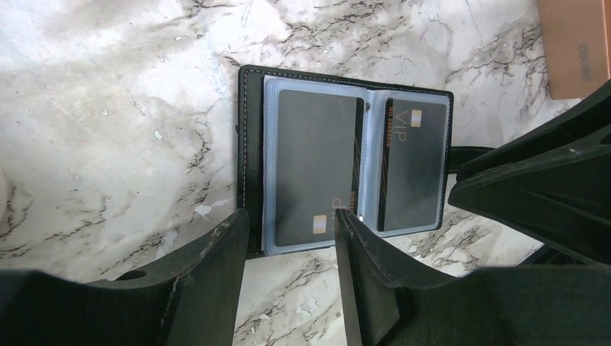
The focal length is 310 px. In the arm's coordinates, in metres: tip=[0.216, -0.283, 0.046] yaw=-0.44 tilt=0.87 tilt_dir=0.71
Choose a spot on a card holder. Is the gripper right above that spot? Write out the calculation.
Card holder: pixel (310, 166)
Spot straight below the gripper: (275, 207)
Offset right in the picture: about 0.021 m
Offset up in the picture: about 0.022 m
Picture right, in the arm's axes = (cos(yaw), sin(yaw)) = (cos(-0.44), sin(-0.44)) = (0.905, -0.426)
Picture up, in the arm's axes = (-sin(yaw), cos(yaw)) = (0.426, 0.905)
Move = offset right * picture right + offset up * picture up = 0.021 * (0.905, -0.426) + 0.022 * (0.426, 0.905) = (0.028, 0.011) m
Target = tip + move = (0.216, -0.283) + (0.028, 0.011) = (0.244, -0.272) m
Distance to move = sqrt(0.028^2 + 0.011^2) = 0.030 m
Lined up (within 0.02 m)? 0.030 >= 0.02, so no
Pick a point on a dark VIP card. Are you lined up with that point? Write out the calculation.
Dark VIP card: pixel (414, 120)
Spot straight below the gripper: (275, 207)
Offset right in the picture: about 0.096 m
Offset up in the picture: about 0.050 m
Picture right, in the arm's axes = (cos(yaw), sin(yaw)) = (cos(-0.44), sin(-0.44)) = (0.905, -0.426)
Picture up, in the arm's axes = (-sin(yaw), cos(yaw)) = (0.426, 0.905)
Move = offset right * picture right + offset up * picture up = 0.096 * (0.905, -0.426) + 0.050 * (0.426, 0.905) = (0.108, 0.004) m
Target = tip + move = (0.216, -0.283) + (0.108, 0.004) = (0.324, -0.279) m
Distance to move = sqrt(0.108^2 + 0.004^2) = 0.108 m
Lined up (within 0.02 m)? 0.108 >= 0.02, so no
